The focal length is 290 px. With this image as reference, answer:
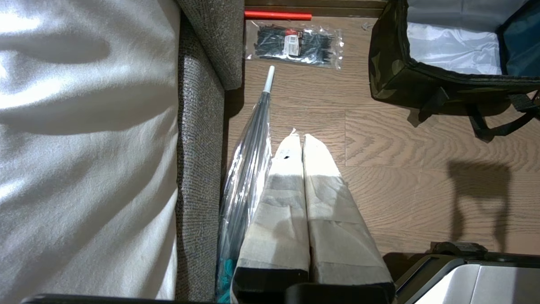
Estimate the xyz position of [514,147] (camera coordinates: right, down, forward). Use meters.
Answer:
(0.548, -0.009, 0.646)

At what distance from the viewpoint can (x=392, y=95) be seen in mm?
644

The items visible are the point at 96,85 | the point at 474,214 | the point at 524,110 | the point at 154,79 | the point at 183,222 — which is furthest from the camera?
the point at 474,214

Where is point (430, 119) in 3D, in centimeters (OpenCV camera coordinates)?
(36.6, -7.3, 66.4)

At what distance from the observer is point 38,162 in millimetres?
142

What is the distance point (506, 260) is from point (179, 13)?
0.50 metres

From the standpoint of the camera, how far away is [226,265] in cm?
54.6

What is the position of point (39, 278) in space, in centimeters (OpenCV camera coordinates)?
(-11.5, 6.3, 14.3)

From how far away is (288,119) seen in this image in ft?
2.22

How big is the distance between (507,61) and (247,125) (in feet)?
2.00

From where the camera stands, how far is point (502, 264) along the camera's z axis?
0.36 m

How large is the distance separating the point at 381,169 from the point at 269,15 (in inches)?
17.67

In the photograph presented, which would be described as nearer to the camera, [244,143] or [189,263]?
[189,263]

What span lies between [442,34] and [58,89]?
0.79 m

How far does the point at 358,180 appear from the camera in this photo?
0.65 metres

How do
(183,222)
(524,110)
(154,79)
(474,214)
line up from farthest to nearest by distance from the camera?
(474,214)
(524,110)
(183,222)
(154,79)

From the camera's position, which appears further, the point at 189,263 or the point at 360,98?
the point at 360,98

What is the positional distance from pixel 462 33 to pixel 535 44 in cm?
14.5

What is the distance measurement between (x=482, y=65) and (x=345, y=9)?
0.35m

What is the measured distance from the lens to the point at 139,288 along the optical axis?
22.7 cm

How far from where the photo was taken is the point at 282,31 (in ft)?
2.34

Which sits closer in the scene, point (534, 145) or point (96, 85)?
point (96, 85)

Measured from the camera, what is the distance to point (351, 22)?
0.71m
